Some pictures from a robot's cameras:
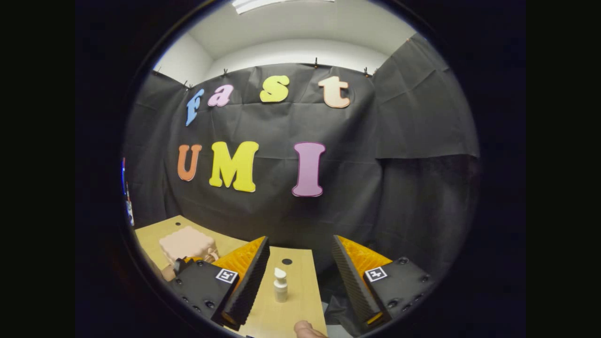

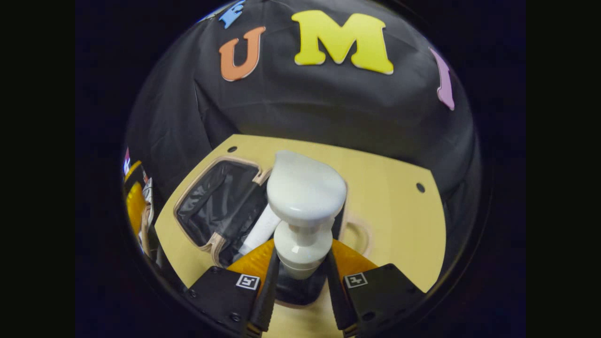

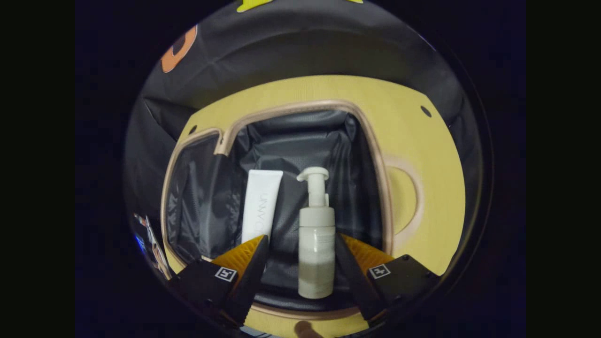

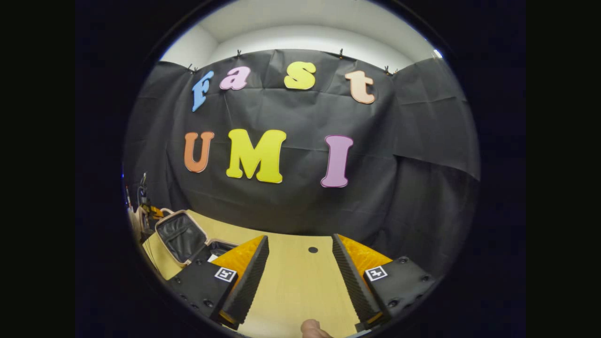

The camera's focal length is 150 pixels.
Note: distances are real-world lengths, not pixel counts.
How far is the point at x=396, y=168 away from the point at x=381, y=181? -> approx 158 millimetres
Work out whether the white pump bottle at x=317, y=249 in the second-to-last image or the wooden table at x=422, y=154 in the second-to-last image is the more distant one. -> I'd go with the wooden table.
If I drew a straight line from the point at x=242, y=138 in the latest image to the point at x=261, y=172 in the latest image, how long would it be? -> About 250 millimetres, straight-line.
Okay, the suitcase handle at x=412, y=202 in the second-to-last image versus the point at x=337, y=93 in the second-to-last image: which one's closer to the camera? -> The suitcase handle at x=412, y=202 in the second-to-last image is nearer the lens.
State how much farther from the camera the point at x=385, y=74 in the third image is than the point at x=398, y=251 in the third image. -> The point at x=385, y=74 in the third image is farther by 163 millimetres.
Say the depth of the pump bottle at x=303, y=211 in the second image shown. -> Roughly 66 millimetres.
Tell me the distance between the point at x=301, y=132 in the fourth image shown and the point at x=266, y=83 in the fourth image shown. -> Estimated: 437 millimetres.
